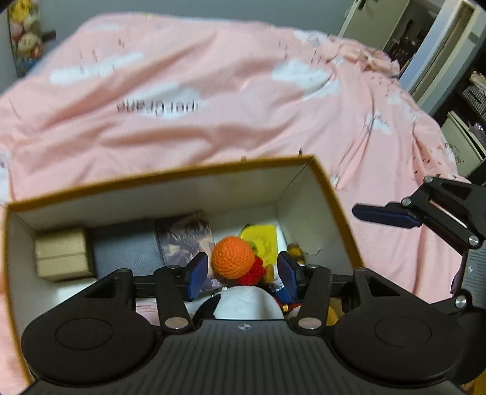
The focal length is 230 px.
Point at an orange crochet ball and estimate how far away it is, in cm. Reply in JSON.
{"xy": [231, 257], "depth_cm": 20.9}
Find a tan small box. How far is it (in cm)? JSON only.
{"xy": [63, 254], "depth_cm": 15.7}
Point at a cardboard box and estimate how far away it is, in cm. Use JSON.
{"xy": [289, 194], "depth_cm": 27.1}
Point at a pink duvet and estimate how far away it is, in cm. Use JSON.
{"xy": [137, 94], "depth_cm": 33.5}
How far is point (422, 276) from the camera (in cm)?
21.5
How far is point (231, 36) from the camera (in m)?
0.406
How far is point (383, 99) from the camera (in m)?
0.642
